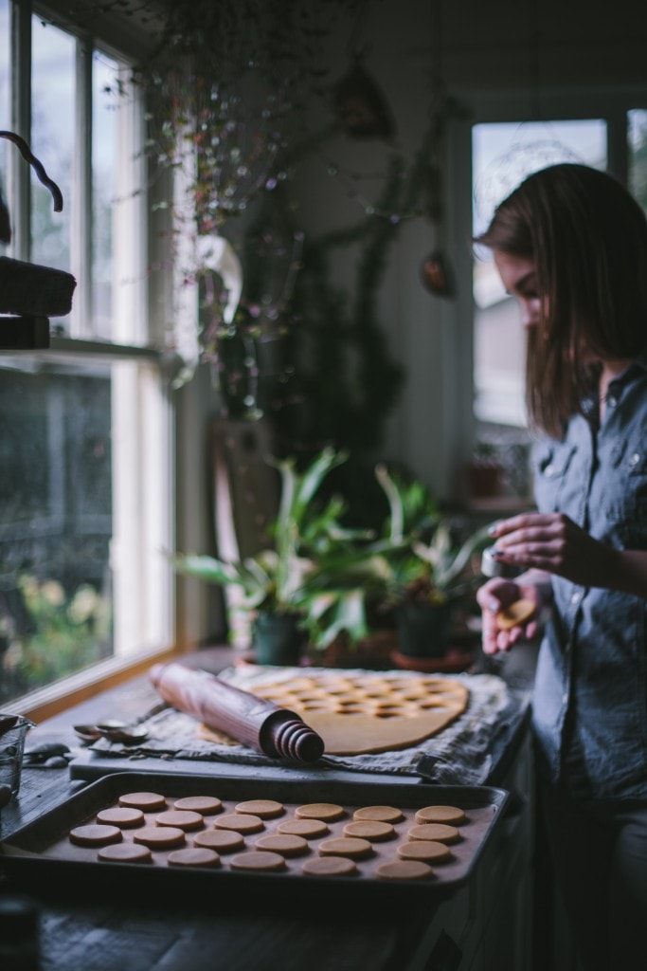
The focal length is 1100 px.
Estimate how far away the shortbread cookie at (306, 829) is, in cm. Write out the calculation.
Edges: (276, 828), (328, 831)
True size ≈ 6.1 cm
Size in the image = sqrt((328 - 276)^2 + (831 - 828)^2) = 52 px
Distance = focal length * true size / size in the image = 1100 * 6.1 / 52 = 129.0 cm
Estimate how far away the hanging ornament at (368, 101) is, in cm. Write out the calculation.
Edges: (353, 62), (389, 142)
True size ≈ 20.3 cm
Size in the image = sqrt((389 - 353)^2 + (142 - 62)^2) = 88 px
Distance = focal length * true size / size in the image = 1100 * 20.3 / 88 = 253.8 cm
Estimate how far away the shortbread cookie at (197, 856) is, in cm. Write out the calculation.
Edges: (167, 857), (220, 858)
True size ≈ 5.6 cm
Size in the image = sqrt((220 - 167)^2 + (858 - 857)^2) = 53 px
Distance = focal length * true size / size in the image = 1100 * 5.6 / 53 = 116.2 cm
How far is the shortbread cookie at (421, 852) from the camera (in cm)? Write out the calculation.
Edges: (399, 847), (451, 856)
True size ≈ 5.7 cm
Size in the image = sqrt((451 - 399)^2 + (856 - 847)^2) = 53 px
Distance = focal length * true size / size in the image = 1100 * 5.7 / 53 = 118.3 cm
